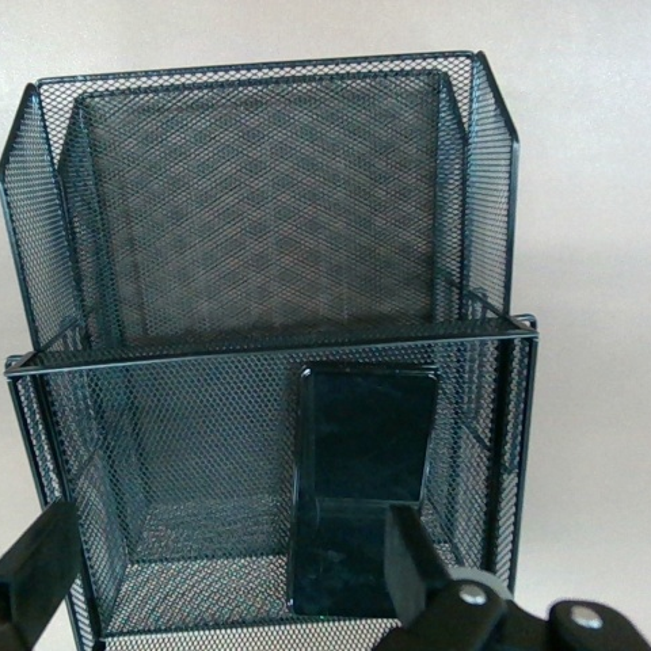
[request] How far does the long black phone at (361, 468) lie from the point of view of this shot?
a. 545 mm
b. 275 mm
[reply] b
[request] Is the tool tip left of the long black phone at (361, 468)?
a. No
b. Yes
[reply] b
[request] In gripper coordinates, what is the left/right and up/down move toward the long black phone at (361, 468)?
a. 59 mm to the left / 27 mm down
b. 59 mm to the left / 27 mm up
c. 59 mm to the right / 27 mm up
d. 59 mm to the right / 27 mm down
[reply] d
